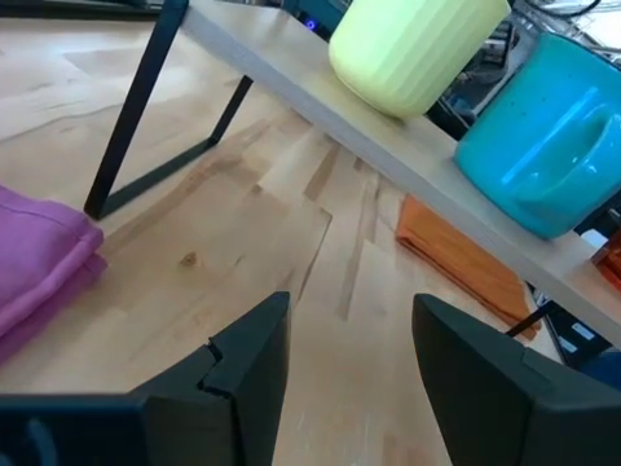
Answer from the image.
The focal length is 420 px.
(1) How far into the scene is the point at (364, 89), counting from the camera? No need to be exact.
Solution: I'd say 33 cm.
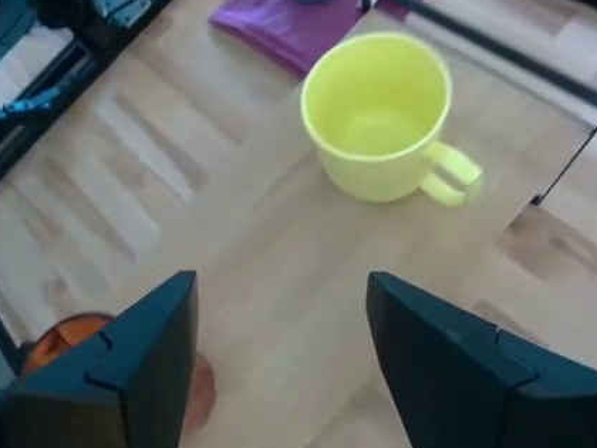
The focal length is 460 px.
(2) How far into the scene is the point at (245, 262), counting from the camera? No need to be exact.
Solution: I'd say 34 cm.
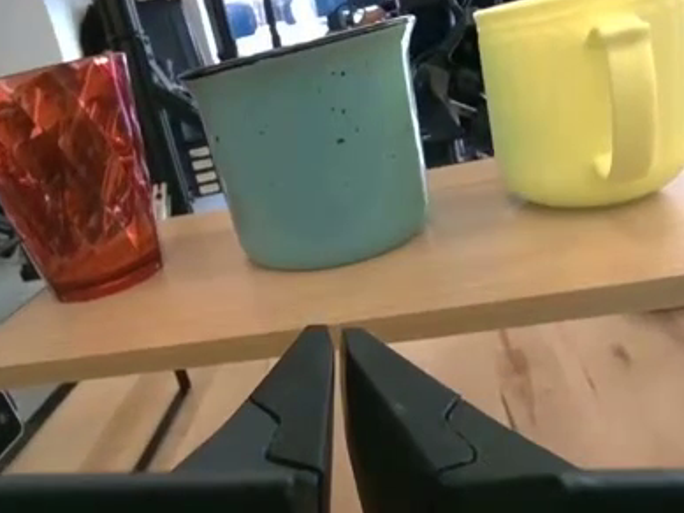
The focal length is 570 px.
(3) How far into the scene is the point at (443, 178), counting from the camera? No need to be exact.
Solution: I'd say 35 cm.
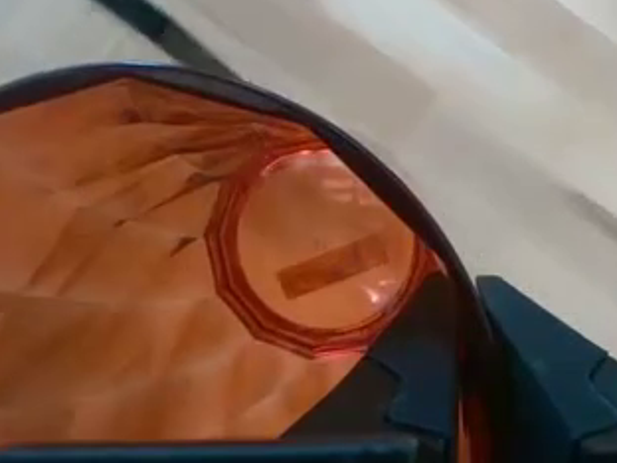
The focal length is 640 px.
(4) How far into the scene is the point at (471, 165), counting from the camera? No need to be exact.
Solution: I'd say 37 cm.
